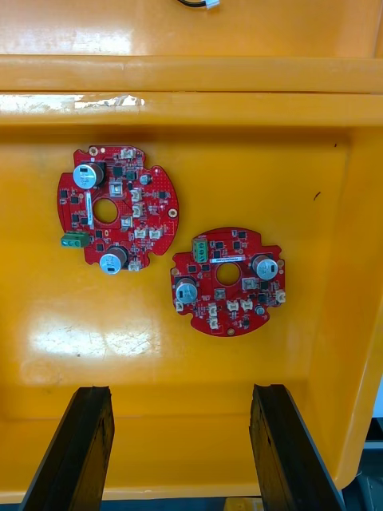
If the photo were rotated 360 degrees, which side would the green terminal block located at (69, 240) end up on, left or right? left
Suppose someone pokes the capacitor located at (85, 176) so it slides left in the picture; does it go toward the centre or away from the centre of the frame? away from the centre
